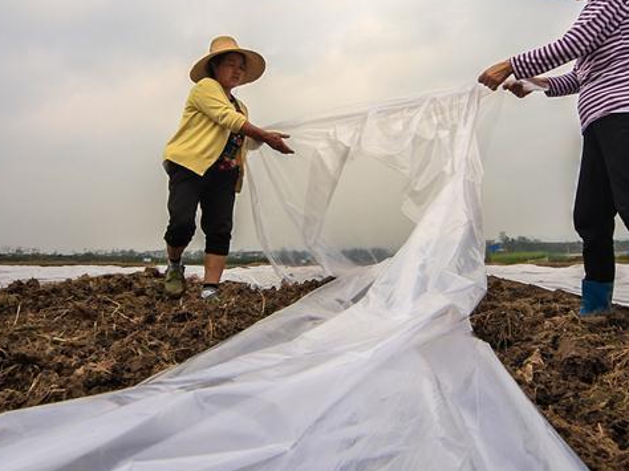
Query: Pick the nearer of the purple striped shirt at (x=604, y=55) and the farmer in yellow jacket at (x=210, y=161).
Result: The purple striped shirt
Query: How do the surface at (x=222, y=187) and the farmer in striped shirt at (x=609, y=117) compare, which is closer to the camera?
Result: The farmer in striped shirt at (x=609, y=117)
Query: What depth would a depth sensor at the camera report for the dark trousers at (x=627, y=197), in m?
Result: 2.21 m
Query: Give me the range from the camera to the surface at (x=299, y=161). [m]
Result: 3.29 m
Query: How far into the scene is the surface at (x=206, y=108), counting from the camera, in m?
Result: 3.07 m
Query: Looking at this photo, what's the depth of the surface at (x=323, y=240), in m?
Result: 3.19 m
